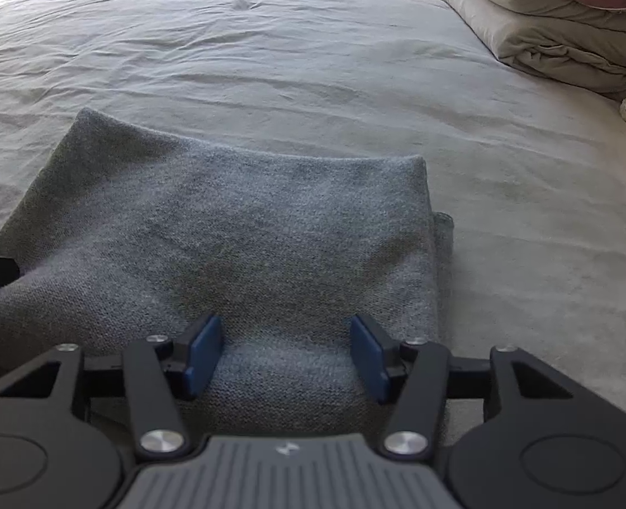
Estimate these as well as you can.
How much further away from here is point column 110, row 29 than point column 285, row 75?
Point column 110, row 29 is farther by 0.139 metres.
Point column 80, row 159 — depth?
Depth: 0.220 metres.
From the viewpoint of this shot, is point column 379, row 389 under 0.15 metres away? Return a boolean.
True
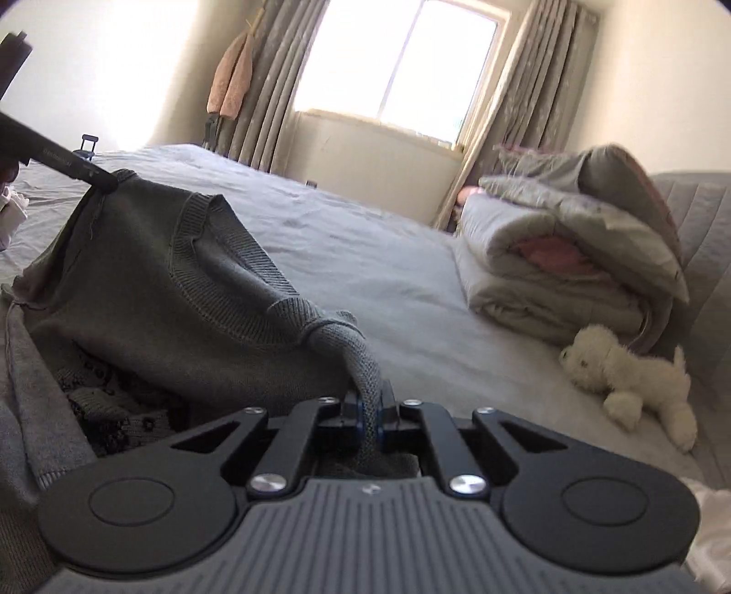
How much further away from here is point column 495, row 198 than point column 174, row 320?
Point column 495, row 198 is farther by 0.813 metres.
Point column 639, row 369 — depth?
Depth: 0.443 metres.
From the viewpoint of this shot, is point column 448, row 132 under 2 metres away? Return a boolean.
False
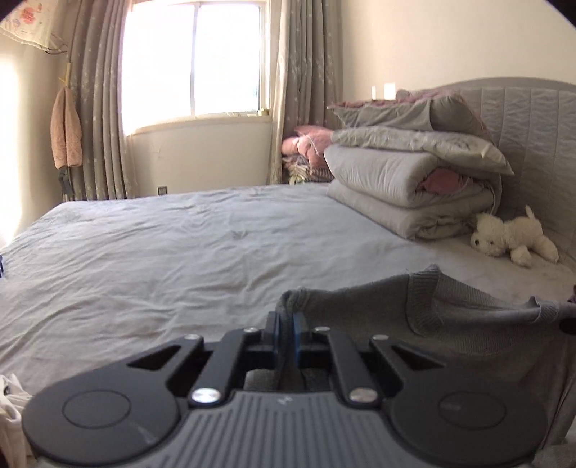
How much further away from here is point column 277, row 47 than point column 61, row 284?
Point column 277, row 47 is farther by 1.473 metres.
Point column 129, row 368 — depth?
Depth: 0.065 metres.
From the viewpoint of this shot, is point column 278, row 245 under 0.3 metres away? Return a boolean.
False
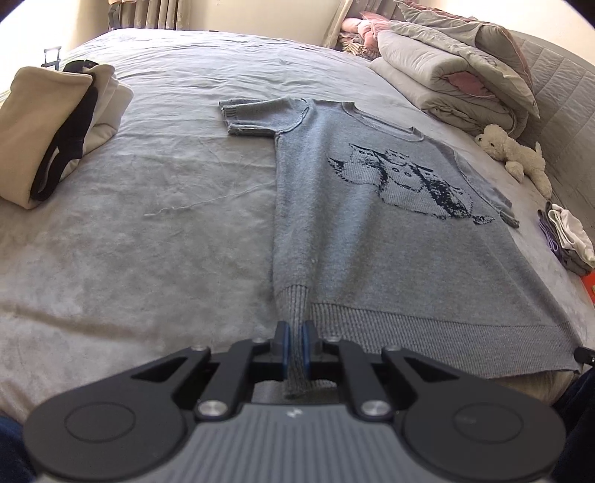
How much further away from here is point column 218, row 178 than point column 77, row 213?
Point column 218, row 178 is farther by 0.076 metres.
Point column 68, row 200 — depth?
Depth: 0.217 metres.
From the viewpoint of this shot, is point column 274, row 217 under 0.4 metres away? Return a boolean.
True
